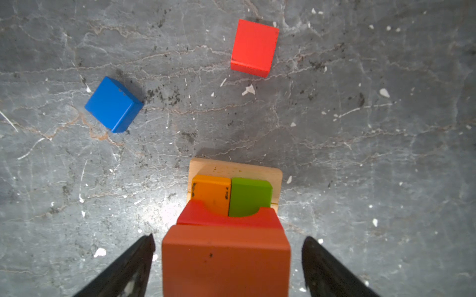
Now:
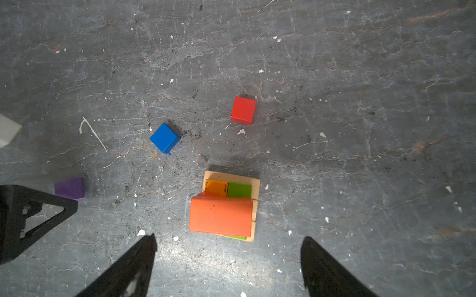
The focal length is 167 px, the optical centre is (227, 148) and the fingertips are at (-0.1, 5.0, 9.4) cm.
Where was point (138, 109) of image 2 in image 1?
[59, 51]
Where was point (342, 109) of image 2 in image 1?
[424, 46]
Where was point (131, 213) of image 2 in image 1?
[80, 225]
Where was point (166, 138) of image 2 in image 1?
[114, 107]
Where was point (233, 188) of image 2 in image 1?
[240, 195]
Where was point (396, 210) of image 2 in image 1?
[474, 206]
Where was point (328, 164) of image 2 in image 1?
[388, 142]
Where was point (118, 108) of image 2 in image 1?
[21, 50]
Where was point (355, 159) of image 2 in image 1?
[430, 132]
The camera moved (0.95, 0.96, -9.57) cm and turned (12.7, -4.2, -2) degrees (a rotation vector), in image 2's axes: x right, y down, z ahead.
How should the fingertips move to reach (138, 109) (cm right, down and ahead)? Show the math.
In image 1: (59, 51)
Lens distortion: small
With the camera's turn undone = (59, 51) rotated by (-12.7, 4.2, 2) degrees = (98, 95)
Shift in x = 98 - 138 = -40 px
Pixels from centre = 98 - 227 = -129 px
Depth = (focal length * move right - pixels from centre * move ahead) / shift = (167 * 0.95 - (-129) * (-9.57)) / (-40) = (158.65 - 1234.53) / (-40) = -1075.88 / (-40) = 26.9 cm
Right of the camera ~ -14.3 cm
Down from the camera ~ -5.9 cm
Offset = (right, down, depth) - fingertips = (-14.3, -5.9, 26.9) - (-0.1, 5.0, 9.4) = (-14.2, -10.9, 17.5) cm
Between the fingers? no
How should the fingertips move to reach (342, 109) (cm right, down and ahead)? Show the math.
In image 1: (424, 46)
Lens distortion: small
With the camera's turn undone = (424, 46) rotated by (-12.7, 4.2, 2) degrees = (436, 92)
Shift in x = 436 - 342 = 94 px
Pixels from centre = 436 - 227 = 209 px
Depth = (focal length * move right - pixels from centre * move ahead) / shift = (167 * 0.95 - 209 * (-9.57)) / 94 = (158.65 - (-2000.13)) / 94 = 2158.78 / 94 = 23.0 cm
Right of the camera ~ 15.9 cm
Down from the camera ~ -5.1 cm
Offset = (right, down, depth) - fingertips = (15.9, -5.1, 23.0) - (-0.1, 5.0, 9.4) = (16.0, -10.1, 13.6) cm
Between the fingers? no
